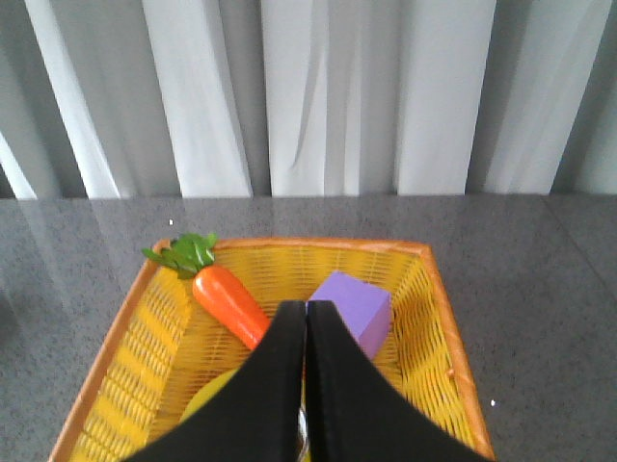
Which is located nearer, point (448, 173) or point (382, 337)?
point (382, 337)

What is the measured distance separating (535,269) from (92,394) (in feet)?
1.56

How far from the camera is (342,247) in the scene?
491 millimetres

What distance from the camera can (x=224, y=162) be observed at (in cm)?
64.7

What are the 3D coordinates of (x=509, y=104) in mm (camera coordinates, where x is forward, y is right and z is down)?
(605, 258, -146)

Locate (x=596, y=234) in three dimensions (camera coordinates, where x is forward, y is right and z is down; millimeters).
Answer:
(606, 368, 18)

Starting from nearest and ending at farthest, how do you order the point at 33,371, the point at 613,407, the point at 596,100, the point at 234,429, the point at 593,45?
the point at 234,429 → the point at 613,407 → the point at 33,371 → the point at 593,45 → the point at 596,100

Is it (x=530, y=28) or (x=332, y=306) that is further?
(x=530, y=28)

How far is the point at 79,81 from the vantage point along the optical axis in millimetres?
566

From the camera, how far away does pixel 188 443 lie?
0.198 ft

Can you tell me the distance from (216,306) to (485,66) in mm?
425

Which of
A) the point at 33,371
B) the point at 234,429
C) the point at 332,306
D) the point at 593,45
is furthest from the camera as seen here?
the point at 593,45

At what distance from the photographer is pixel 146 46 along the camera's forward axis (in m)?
0.59

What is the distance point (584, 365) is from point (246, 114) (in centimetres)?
46.9

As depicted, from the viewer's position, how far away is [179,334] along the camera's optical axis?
46.9 centimetres

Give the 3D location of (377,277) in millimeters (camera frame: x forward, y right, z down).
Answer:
(496, 75, 60)

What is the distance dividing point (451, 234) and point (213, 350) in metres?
0.33

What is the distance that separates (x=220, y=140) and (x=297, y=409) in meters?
0.57

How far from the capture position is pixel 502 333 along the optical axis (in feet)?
1.58

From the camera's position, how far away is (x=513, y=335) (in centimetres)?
48.1

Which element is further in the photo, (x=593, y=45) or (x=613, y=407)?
(x=593, y=45)

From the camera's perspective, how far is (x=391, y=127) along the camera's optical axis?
2.093 ft

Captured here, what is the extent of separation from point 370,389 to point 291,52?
1.705ft
